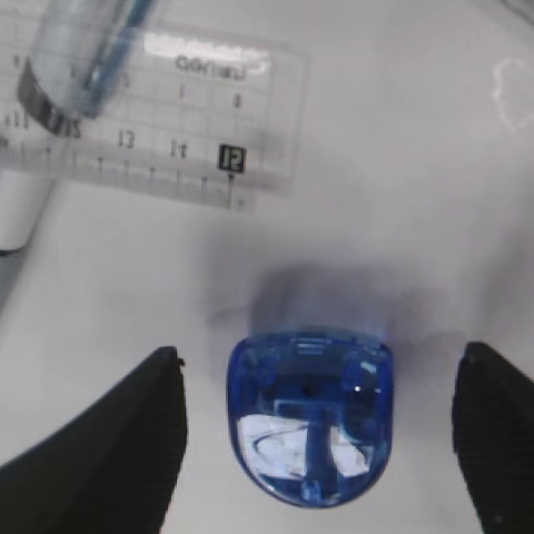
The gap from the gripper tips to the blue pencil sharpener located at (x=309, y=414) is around 0.01 m.
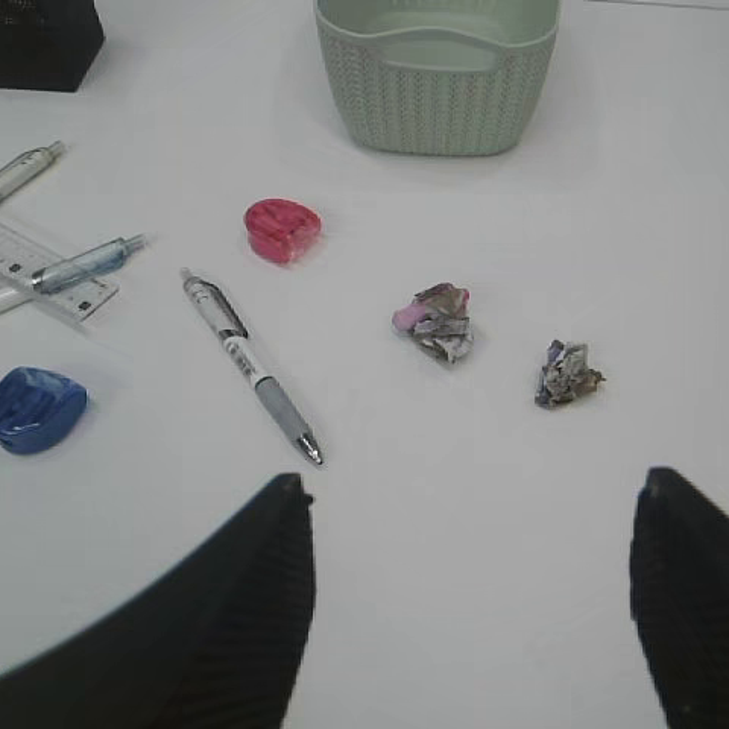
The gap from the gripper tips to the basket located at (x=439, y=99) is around 0.38 m.
